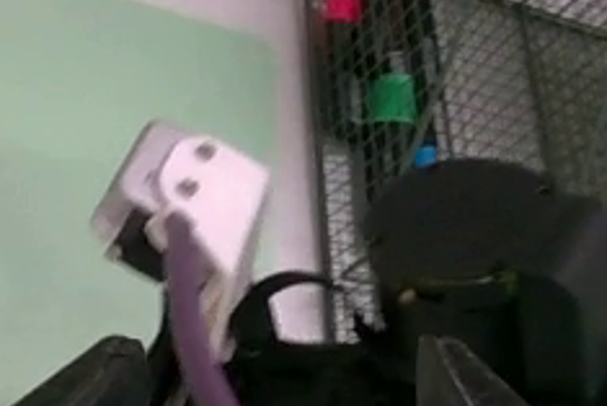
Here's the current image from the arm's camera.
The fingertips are 0.306m off the tabletop.
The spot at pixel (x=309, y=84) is 0.000m above the tabletop.
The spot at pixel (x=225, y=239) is 0.179m above the tabletop.
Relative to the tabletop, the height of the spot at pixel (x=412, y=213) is 0.216m.
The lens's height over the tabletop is 0.432m.
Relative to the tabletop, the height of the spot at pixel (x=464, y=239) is 0.229m.
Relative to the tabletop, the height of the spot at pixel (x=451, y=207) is 0.224m.
